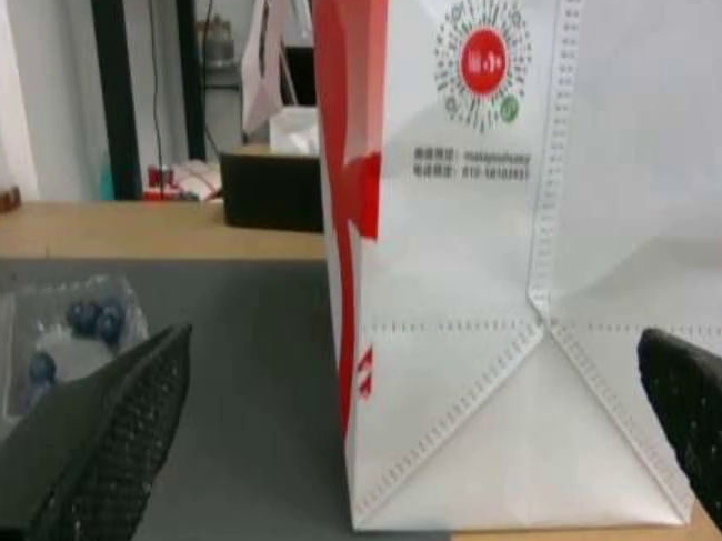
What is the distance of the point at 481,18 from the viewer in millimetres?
240

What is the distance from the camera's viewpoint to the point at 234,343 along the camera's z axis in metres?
0.486

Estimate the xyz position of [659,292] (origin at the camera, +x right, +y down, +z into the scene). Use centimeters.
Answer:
(14.9, 0.9, 26.8)

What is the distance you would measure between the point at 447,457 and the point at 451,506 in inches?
0.92

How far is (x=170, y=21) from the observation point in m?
1.320

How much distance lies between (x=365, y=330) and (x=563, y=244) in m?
0.102

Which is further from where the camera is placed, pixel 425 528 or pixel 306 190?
pixel 306 190

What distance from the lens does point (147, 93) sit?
115.0 centimetres

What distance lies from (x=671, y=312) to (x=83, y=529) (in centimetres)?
27.6

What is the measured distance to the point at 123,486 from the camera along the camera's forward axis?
86 mm

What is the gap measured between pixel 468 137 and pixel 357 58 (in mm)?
59

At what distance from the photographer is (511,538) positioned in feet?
0.964

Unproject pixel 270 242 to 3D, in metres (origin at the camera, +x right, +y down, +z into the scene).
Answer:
(-0.118, -0.026, 0.715)

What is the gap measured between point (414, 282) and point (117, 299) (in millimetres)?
348

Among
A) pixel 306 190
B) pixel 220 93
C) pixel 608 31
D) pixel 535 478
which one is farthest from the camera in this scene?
pixel 220 93

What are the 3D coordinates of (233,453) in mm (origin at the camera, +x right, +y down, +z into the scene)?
(-85, 92, 358)

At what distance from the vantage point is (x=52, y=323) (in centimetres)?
49.1

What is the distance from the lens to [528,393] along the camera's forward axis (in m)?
0.282

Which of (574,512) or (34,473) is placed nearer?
(34,473)

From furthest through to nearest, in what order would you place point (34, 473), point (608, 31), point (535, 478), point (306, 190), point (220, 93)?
point (220, 93), point (306, 190), point (535, 478), point (608, 31), point (34, 473)

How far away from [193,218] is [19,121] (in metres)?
0.302

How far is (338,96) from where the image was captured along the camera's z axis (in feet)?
0.979

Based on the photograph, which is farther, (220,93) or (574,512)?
(220,93)
